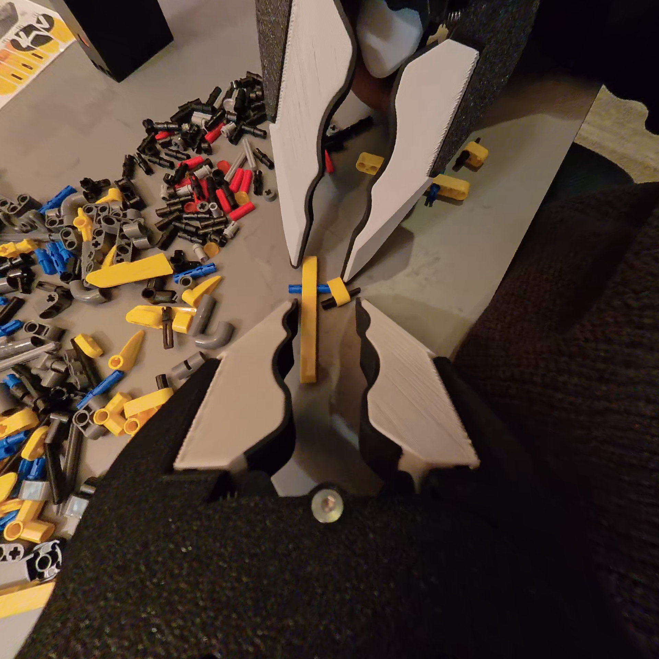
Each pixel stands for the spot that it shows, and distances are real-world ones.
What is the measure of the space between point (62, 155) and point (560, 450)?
0.313 m

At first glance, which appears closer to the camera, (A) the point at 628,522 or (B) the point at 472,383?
(A) the point at 628,522

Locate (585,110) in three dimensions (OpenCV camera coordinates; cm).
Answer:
(17.8, -15.3, 19.2)

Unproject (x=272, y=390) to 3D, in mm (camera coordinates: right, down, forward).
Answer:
(-17, 18, 82)

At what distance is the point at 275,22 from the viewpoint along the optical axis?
99 mm

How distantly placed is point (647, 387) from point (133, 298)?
0.225 metres

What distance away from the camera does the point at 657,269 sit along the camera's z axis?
9.4 centimetres

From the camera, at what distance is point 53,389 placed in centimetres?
13.7

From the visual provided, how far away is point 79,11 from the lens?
0.164 meters

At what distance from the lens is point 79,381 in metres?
0.139

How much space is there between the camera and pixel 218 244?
0.542 feet

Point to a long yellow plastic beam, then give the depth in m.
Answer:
(309, 321), 0.149 m

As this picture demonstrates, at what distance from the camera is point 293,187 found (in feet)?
0.415

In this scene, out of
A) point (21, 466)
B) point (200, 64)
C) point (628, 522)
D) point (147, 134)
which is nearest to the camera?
point (628, 522)

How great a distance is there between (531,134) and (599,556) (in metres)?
0.233

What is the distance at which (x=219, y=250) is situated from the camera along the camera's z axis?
0.544ft

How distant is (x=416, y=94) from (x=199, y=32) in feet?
0.717

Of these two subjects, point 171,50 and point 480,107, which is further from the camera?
point 171,50

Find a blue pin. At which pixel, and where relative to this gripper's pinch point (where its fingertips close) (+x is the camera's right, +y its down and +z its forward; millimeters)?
[295,288], offset (-19, -8, 1)
